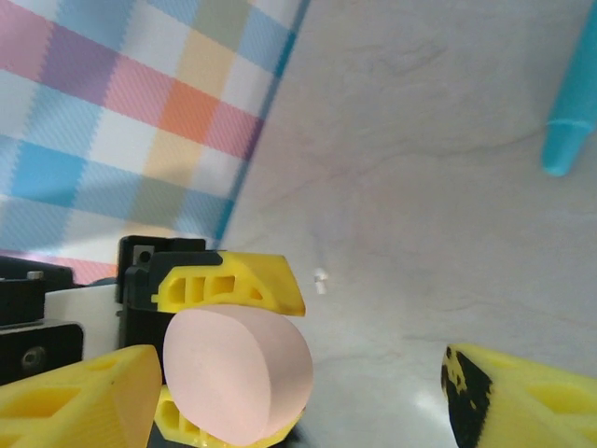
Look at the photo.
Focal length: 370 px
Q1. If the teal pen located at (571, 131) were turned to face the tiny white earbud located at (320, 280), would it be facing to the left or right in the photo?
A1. left

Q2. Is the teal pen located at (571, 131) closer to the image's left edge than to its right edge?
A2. no

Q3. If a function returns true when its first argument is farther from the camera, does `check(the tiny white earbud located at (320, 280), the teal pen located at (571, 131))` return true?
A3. yes

